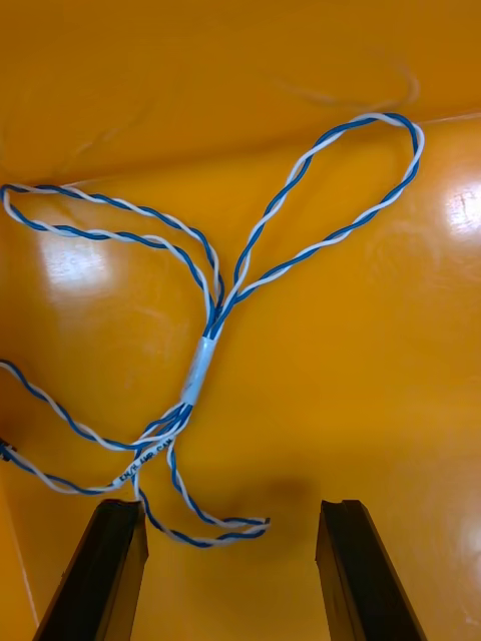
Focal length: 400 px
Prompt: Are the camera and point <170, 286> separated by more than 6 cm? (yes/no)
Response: yes

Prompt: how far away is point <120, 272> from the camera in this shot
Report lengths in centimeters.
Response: Somewhere near 11.0 cm.

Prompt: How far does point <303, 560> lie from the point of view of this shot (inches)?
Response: The depth is 4.7 in.

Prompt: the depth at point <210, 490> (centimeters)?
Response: Approximately 11.7 cm.

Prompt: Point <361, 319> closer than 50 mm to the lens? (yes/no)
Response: no

